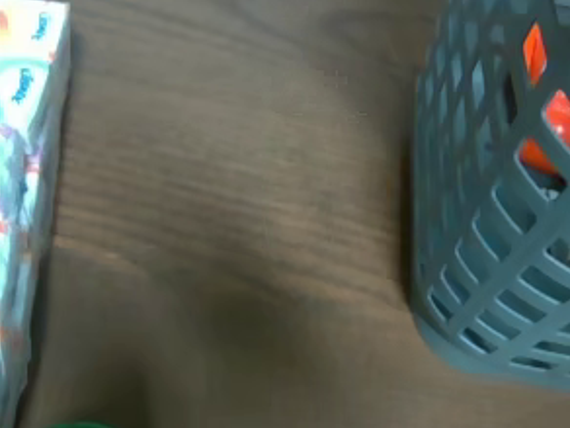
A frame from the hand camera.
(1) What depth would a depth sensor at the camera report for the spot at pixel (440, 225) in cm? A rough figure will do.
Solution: roughly 31 cm
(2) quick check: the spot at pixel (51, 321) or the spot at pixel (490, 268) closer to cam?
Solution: the spot at pixel (490, 268)
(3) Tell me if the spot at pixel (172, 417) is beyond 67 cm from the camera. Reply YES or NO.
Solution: NO
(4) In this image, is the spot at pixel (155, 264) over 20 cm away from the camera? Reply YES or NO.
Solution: YES
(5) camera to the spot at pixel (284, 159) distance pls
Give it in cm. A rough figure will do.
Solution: roughly 42 cm
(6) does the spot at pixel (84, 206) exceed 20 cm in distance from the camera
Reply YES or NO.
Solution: YES
